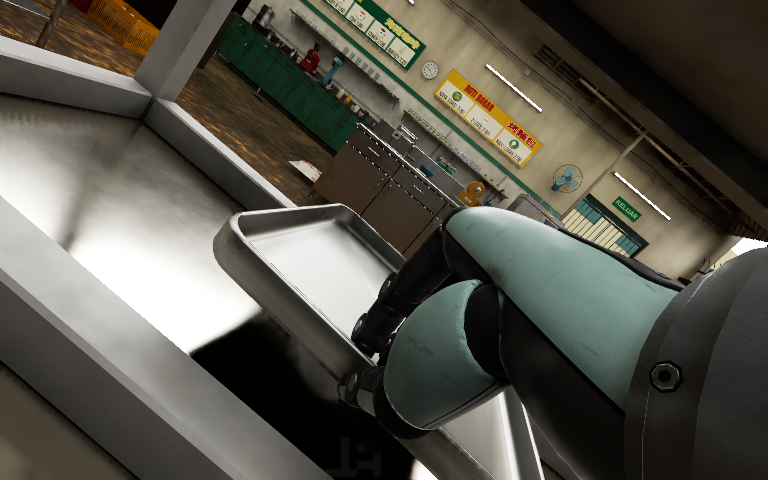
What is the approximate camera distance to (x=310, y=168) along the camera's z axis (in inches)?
148.99

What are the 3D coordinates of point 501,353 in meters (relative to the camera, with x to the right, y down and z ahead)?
(0.025, 0.024, 0.079)

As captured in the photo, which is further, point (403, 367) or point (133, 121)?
point (133, 121)

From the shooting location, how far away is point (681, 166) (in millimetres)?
5515

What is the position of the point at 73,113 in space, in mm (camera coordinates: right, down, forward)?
(-268, -109, 323)

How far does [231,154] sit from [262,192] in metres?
0.06

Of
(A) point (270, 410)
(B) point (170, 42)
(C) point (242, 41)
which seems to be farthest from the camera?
(C) point (242, 41)

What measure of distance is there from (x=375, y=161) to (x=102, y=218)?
302.4cm

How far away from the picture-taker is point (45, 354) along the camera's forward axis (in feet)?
0.45

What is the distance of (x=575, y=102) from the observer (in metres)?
6.23

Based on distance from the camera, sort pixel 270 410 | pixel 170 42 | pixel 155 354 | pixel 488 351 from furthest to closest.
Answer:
pixel 170 42
pixel 270 410
pixel 155 354
pixel 488 351

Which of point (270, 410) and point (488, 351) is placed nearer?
point (488, 351)

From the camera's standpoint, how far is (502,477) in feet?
0.69

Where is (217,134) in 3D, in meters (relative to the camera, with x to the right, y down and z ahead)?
(-1.355, -0.858, 3.048)

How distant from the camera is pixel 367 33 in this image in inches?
255.28

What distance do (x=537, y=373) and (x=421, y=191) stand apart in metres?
3.16

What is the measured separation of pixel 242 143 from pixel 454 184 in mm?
2022

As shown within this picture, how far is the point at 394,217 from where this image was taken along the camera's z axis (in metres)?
3.25

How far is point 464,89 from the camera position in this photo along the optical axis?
640.6 cm

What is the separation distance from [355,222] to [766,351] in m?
0.34

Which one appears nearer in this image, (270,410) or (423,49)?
(270,410)

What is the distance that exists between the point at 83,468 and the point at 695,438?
18.0cm

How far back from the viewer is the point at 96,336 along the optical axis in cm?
14.1
